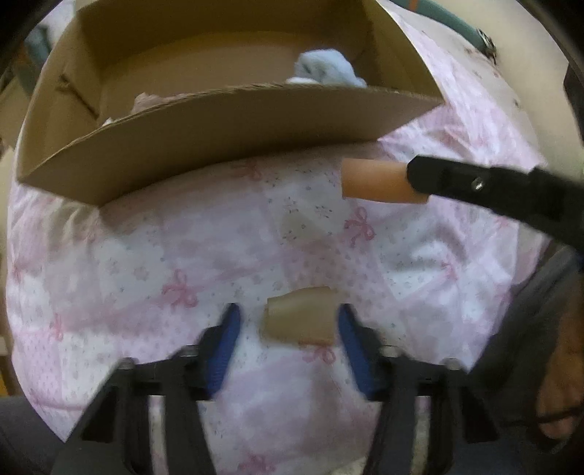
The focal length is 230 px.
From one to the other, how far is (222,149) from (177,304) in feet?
0.33

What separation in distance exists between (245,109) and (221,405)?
15.6 centimetres

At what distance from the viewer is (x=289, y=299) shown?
12.9 centimetres

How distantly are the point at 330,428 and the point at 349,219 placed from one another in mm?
141

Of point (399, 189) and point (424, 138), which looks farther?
point (424, 138)

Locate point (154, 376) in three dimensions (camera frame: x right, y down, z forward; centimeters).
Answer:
(-5.0, 4.7, 6.2)

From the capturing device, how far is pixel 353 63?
17.9 centimetres

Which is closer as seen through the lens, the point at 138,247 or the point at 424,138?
the point at 138,247

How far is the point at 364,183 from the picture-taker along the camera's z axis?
0.11m

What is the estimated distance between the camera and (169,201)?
13.3 cm

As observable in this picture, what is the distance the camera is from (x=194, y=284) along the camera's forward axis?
0.419 feet

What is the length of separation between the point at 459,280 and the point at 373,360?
5.66 inches

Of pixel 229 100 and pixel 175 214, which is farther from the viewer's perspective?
pixel 175 214

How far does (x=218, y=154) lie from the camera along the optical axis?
13.4 cm

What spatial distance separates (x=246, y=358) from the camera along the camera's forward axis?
120 mm

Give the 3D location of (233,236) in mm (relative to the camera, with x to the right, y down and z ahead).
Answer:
(-35, -8, 138)

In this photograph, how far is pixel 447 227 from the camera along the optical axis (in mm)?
162

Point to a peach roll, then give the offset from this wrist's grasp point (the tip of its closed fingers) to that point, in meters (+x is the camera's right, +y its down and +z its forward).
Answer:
(379, 180), offset (0.045, -0.068, -0.029)
